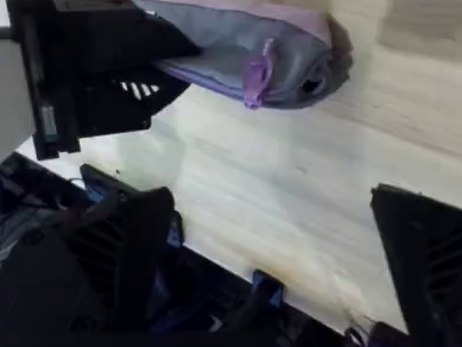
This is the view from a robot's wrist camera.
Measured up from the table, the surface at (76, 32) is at 152 millimetres.
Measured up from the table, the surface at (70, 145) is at 182 millimetres.
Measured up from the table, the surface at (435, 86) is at 0 millimetres.
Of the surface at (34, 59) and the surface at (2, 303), the surface at (34, 59) is lower.
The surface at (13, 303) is 294 millimetres above the table.
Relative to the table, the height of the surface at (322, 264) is 0 millimetres.
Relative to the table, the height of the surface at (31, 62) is 183 millimetres.
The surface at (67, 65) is 166 millimetres above the table.
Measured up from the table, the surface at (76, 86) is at 163 millimetres.
